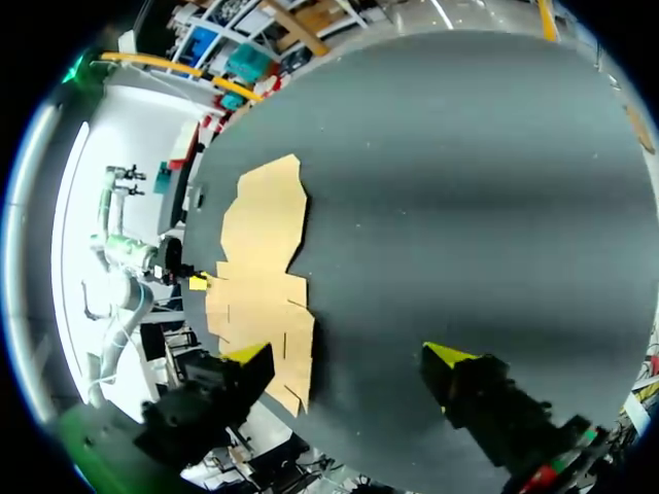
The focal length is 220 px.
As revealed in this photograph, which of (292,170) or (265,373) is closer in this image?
(265,373)

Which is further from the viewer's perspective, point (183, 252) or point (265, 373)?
point (183, 252)

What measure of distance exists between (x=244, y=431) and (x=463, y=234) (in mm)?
3343

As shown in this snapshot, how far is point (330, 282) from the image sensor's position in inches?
9.79

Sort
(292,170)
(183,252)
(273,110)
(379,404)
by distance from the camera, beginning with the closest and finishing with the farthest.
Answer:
(379,404)
(292,170)
(273,110)
(183,252)

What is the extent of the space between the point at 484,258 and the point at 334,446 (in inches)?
12.52

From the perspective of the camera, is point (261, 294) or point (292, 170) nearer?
point (292, 170)

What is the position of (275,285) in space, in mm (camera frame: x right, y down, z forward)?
(-102, 32, 306)

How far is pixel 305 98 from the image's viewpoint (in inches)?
11.97

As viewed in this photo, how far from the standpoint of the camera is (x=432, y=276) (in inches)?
7.20

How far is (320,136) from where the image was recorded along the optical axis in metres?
0.272

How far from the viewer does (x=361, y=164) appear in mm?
230

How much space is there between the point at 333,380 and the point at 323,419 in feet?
0.257

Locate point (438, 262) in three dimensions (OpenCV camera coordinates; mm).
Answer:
(84, -1, 181)

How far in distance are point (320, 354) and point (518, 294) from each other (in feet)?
0.750

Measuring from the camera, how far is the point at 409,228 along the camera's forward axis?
7.77 inches

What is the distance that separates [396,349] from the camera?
0.652ft

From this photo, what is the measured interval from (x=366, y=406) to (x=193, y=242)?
2.303ft

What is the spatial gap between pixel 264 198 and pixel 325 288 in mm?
199

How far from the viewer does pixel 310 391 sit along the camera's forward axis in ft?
0.861

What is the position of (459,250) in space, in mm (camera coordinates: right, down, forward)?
(101, -12, 170)

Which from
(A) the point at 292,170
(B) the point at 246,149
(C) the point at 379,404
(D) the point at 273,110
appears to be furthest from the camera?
(B) the point at 246,149

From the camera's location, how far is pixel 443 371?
78mm
